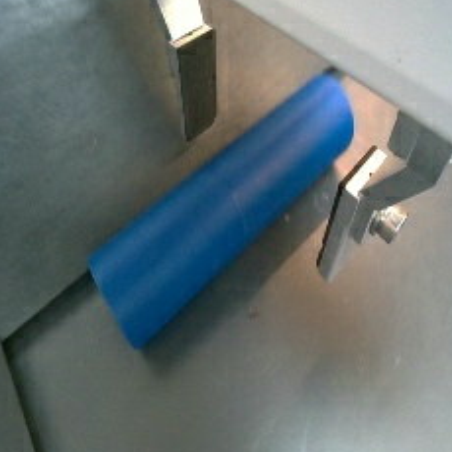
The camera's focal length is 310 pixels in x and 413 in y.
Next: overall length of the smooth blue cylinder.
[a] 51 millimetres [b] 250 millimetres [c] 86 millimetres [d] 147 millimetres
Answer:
d
